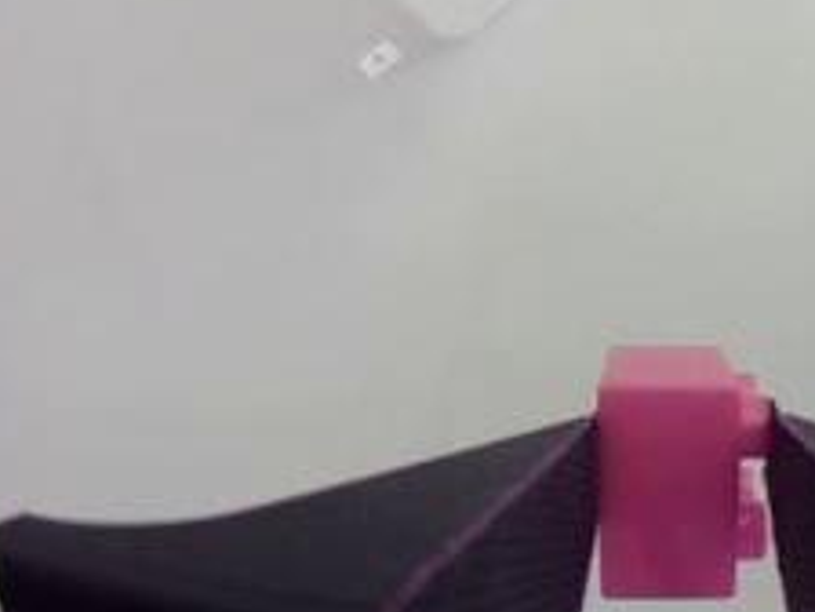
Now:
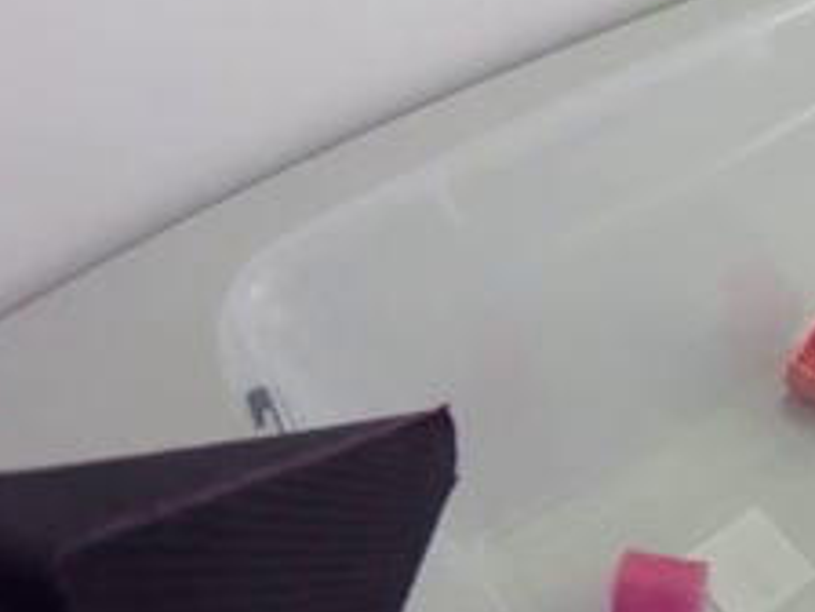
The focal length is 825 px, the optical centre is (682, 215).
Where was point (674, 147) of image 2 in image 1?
out of view
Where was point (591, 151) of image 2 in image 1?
out of view
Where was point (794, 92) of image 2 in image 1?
out of view
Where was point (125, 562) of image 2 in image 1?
on the gripper
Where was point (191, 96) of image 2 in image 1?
out of view
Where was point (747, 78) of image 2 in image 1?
out of view
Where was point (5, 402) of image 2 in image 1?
out of view
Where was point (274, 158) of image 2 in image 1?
out of view
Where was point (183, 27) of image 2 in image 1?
out of view
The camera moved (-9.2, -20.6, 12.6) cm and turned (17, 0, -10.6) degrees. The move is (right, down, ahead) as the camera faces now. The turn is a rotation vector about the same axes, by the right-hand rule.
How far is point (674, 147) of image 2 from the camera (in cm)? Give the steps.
In image 1: out of view, so can't triangulate
Depth by eye ≈ 25.4 cm
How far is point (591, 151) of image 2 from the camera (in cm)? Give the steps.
In image 1: out of view, so can't triangulate
Depth by eye ≈ 23.4 cm
